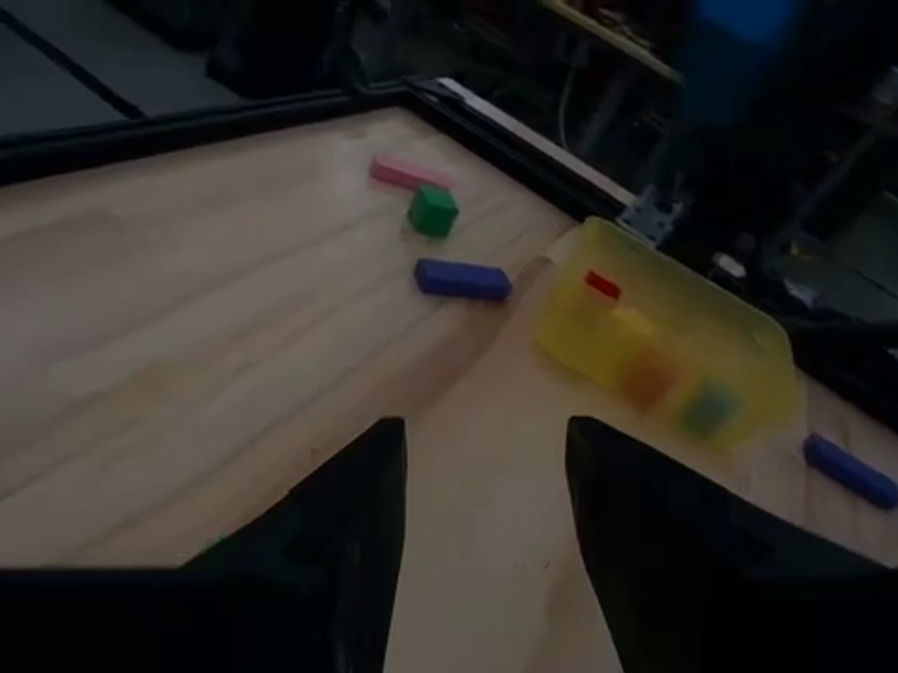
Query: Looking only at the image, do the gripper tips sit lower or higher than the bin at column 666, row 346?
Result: lower
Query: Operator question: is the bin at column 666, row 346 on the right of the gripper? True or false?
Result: true
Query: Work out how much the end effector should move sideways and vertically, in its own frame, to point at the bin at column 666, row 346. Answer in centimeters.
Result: right by 15.0 centimeters and down by 9.1 centimeters
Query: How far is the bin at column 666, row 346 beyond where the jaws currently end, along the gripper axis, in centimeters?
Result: 29.7 centimeters
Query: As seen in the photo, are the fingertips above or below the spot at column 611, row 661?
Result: above
